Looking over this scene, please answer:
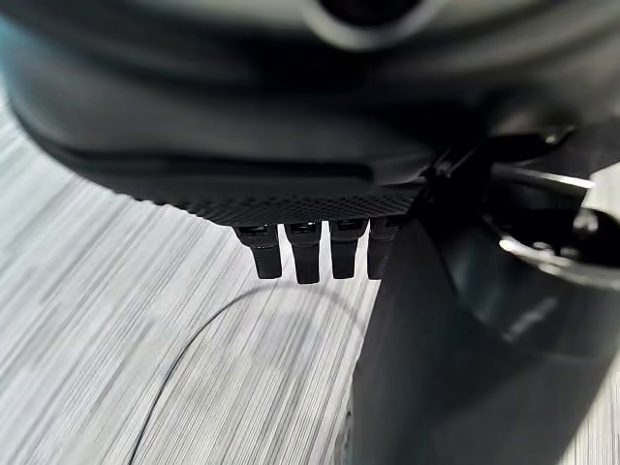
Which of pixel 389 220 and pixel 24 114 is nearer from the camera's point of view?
pixel 24 114

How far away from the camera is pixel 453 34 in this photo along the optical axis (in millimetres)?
41

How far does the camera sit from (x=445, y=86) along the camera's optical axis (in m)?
0.047

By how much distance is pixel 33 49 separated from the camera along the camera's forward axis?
0.040 metres

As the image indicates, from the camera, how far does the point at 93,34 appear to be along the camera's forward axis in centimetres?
3.9

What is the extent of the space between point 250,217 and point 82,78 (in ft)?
0.176

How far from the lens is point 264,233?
13.5 centimetres

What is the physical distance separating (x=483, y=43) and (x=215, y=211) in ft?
0.239

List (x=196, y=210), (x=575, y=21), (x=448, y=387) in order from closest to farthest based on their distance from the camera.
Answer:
(x=575, y=21)
(x=448, y=387)
(x=196, y=210)

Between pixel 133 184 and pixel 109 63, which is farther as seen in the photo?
pixel 133 184

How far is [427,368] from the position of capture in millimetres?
62

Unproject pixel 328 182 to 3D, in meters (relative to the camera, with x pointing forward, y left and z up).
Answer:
(0.066, -0.001, 0.014)

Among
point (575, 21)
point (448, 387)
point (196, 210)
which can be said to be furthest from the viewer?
point (196, 210)

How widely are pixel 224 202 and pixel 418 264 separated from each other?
51 mm

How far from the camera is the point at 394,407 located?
74 millimetres

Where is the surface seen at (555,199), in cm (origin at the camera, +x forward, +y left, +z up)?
(5.3, -4.2, 0.8)

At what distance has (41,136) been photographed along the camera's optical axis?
5.3 cm

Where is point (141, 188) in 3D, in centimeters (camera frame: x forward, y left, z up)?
(6.5, 4.0, 1.2)

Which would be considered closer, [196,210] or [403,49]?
[403,49]

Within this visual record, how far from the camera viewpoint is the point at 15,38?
39mm

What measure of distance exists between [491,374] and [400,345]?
0.020m
